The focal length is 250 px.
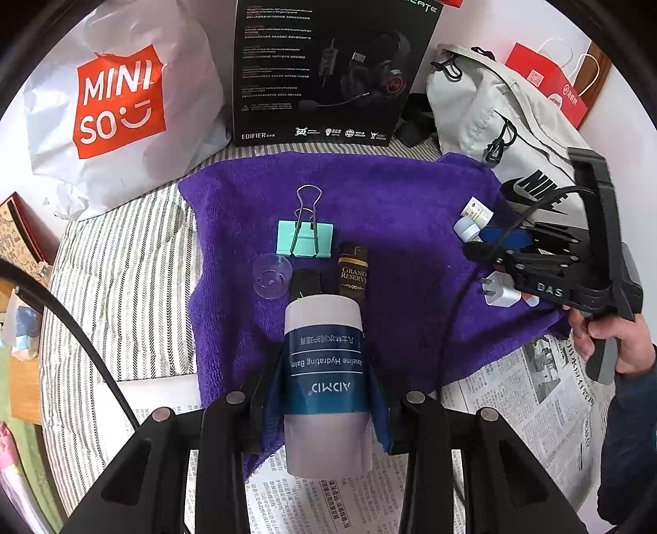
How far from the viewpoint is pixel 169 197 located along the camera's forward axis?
0.211 metres

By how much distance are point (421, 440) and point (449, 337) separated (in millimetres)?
144

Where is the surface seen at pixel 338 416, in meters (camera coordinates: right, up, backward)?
(0.005, -0.047, -0.083)

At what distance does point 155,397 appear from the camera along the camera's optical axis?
129 mm

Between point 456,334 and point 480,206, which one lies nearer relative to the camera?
point 456,334

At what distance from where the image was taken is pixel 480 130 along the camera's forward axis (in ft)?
0.756

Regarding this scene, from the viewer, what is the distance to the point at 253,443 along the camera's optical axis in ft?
0.210

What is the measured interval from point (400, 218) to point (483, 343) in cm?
14.2

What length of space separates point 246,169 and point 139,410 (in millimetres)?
208

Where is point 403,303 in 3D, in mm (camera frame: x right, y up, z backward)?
(61, -14, -189)

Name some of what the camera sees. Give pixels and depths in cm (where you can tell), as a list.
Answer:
- white Miniso bag (119, 107)
- brown bar (352, 273): 18.2 cm
- purple towel (403, 197): 24.9 cm
- clear cap (272, 275)
- black headset box (329, 70): 19.6 cm
- teal binder clip (305, 238): 18.7 cm

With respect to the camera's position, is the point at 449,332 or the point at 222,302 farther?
the point at 449,332

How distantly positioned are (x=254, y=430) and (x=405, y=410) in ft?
0.159

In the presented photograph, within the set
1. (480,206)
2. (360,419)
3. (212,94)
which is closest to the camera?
(360,419)

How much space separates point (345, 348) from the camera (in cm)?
9.5

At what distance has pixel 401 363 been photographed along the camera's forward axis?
16.6 cm

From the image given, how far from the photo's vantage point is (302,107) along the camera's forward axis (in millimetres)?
234

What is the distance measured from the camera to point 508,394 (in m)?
0.168
